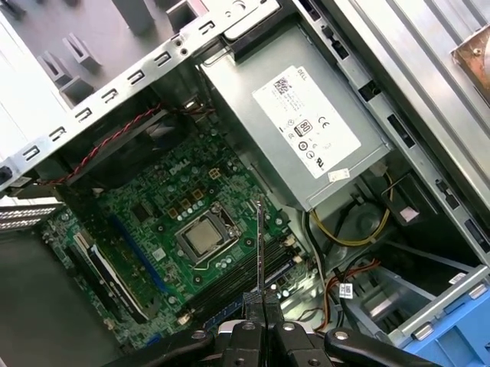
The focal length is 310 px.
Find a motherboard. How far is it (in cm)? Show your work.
Pixel: (158, 248)
Opposite edges: (82, 288), (259, 186)
Apparent span = √((259 - 82)² + (288 - 186)²) = 204 px
Real span ≈ 24.3 cm
Depth = focal length × real span / apparent span = 310 × 24.3 / 204 = 36.9 cm
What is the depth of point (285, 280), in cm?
35.7
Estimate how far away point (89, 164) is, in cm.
21.9
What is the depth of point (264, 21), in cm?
21.2
